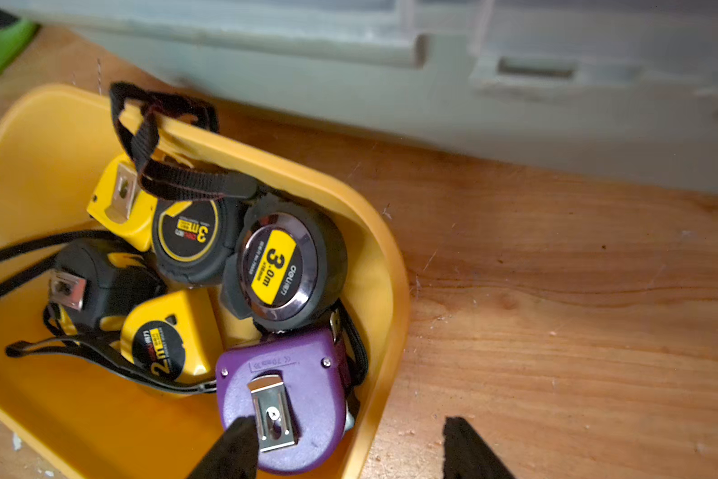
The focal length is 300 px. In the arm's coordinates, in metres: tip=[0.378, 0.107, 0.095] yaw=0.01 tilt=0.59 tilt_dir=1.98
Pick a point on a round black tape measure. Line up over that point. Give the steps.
Round black tape measure: at (285, 272)
Spot straight below the gripper: (369, 414)
Offset right in the image ≈ -0.047 m
Offset up in the image ≈ 0.050 m
Image right, in the arm's axes = (cos(yaw), sin(yaw)) = (cos(0.01), sin(0.01)) = (1.000, 0.010)
Image up, in the arm's axes = (-sin(yaw), cos(yaw)) = (-0.010, 1.000)
Move = offset right × image right + offset up × image up = -0.047 × (1.000, 0.010) + 0.050 × (-0.010, 1.000) = (-0.048, 0.050) m
Goal = tip + move = (0.378, 0.107) + (-0.048, 0.050) = (0.330, 0.157) m
Length of the move = √((-0.048)² + 0.050²) = 0.069 m
Lined up before moving (within 0.02 m)? 0.069 ≥ 0.02, so no
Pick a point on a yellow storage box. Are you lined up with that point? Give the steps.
Yellow storage box: at (125, 440)
Spot straight below the gripper: (369, 414)
Offset right in the image ≈ -0.140 m
Offset up in the image ≈ -0.035 m
Image right, in the arm's axes = (cos(yaw), sin(yaw)) = (cos(0.01), sin(0.01)) = (1.000, 0.010)
Image up, in the arm's axes = (-sin(yaw), cos(yaw)) = (-0.010, 1.000)
Move = offset right × image right + offset up × image up = -0.140 × (1.000, 0.010) + (-0.035) × (-0.010, 1.000) = (-0.140, -0.036) m
Goal = tip + move = (0.378, 0.107) + (-0.140, -0.036) = (0.238, 0.071) m
Length of the move = √((-0.140)² + (-0.036)²) = 0.145 m
Lined up (within 0.02 m)? 0.145 ≥ 0.02, so no
